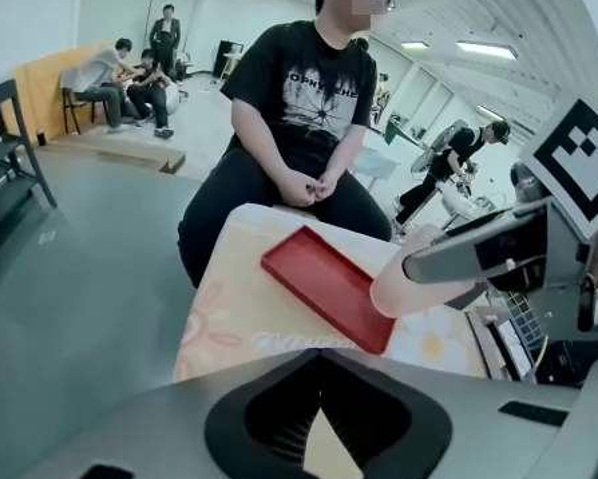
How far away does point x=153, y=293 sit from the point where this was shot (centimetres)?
75.6 centimetres.
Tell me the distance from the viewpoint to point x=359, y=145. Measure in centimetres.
69.3 centimetres.
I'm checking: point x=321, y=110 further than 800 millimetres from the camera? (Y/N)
N.
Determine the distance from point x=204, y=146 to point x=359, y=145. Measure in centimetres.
199.8 centimetres.
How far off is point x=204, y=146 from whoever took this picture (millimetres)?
2069 millimetres.
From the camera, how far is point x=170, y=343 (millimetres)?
661 millimetres.
